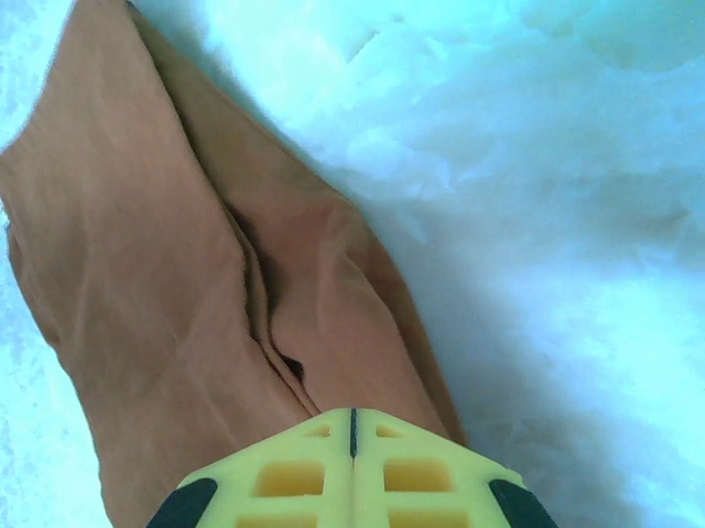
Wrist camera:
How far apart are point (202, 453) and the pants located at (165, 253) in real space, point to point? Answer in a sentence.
The distance from point (202, 453) to the pants located at (165, 253) is 12.0 cm.

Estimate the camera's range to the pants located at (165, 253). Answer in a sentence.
The photo places the pants located at (165, 253) at a depth of 25.9 cm.

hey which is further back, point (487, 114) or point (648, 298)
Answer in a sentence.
Looking at point (487, 114) and point (648, 298), the one further back is point (487, 114).

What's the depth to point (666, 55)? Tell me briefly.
From the lens, point (666, 55) is about 13.0 cm away.

